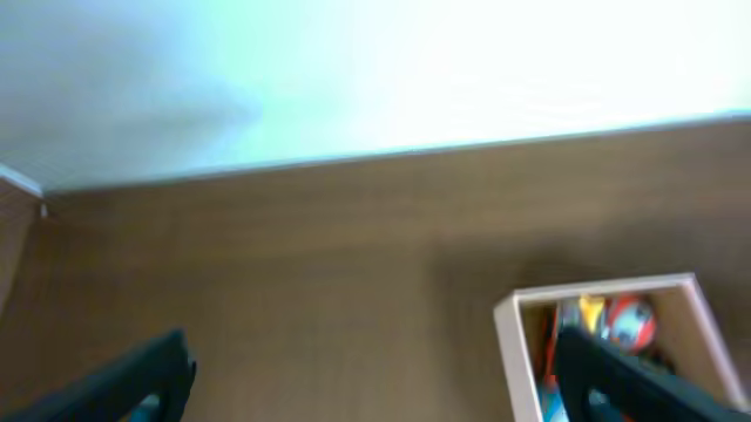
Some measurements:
1. The container at (512, 352): how far in front of the fingers, along the direction the hand points?
23.7 cm
2. Lateral offset, tool tip to the container at (512, 352)?
right 15.0 cm
3. What is the vertical displacement of the container at (512, 352) from the gripper axis in the gripper's frame?
down 25.2 cm
